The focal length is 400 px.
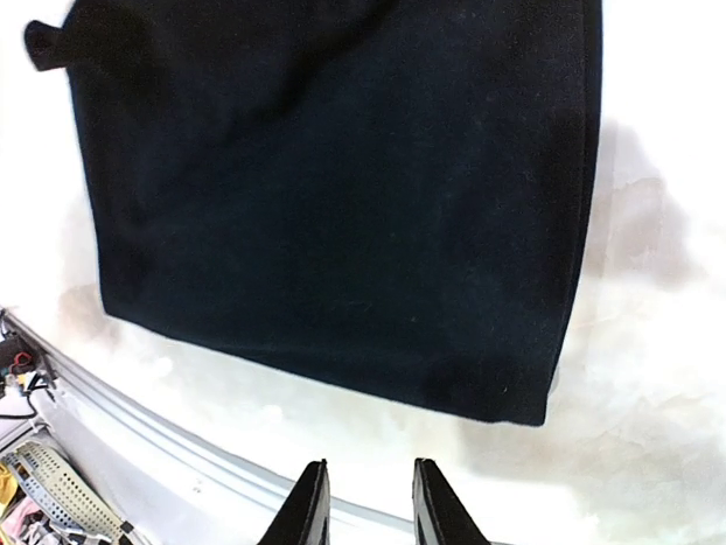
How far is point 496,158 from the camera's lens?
0.118 meters

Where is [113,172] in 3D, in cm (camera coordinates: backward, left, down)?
(-19.5, 14.4, -5.8)

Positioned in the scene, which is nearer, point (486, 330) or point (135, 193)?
point (486, 330)

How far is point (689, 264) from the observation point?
0.105m

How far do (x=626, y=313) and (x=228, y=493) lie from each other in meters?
0.333

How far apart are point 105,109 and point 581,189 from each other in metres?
0.236

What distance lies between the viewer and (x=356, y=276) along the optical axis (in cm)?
15.7

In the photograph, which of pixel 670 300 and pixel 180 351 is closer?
pixel 670 300

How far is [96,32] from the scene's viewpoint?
0.158 metres

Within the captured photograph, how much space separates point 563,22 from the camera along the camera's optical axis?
0.092 meters

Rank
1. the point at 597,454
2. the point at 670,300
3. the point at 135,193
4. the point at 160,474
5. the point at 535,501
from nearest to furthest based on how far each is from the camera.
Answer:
the point at 670,300 < the point at 597,454 < the point at 535,501 < the point at 135,193 < the point at 160,474

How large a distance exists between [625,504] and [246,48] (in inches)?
10.67

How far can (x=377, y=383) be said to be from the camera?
0.564ft

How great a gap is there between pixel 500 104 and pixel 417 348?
0.319 feet

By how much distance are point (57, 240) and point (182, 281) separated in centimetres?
18.9

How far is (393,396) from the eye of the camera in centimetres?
17.1

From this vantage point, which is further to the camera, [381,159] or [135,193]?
[135,193]

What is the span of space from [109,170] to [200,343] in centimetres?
11.5

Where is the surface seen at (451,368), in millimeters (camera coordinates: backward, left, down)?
(-154, -35, 38)

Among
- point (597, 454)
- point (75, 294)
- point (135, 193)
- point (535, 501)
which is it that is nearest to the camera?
point (597, 454)

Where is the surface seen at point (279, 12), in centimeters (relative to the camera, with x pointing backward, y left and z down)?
(-12.2, 3.1, -9.5)

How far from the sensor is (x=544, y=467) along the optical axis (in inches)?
6.27

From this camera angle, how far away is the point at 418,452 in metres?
0.186
